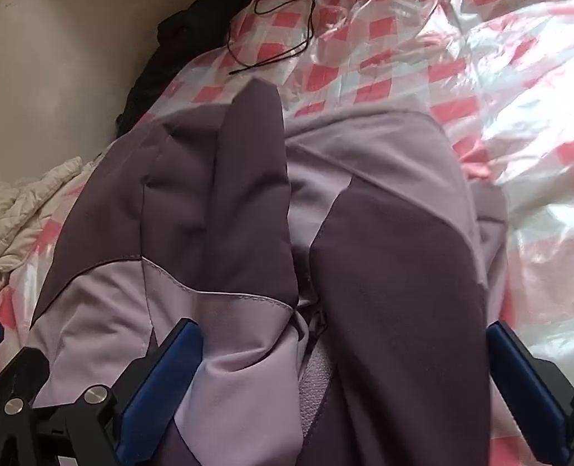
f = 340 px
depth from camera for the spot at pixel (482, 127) 10.5 inches
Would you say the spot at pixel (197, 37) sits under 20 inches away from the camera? nope
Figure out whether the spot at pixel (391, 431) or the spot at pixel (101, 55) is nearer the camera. the spot at pixel (391, 431)
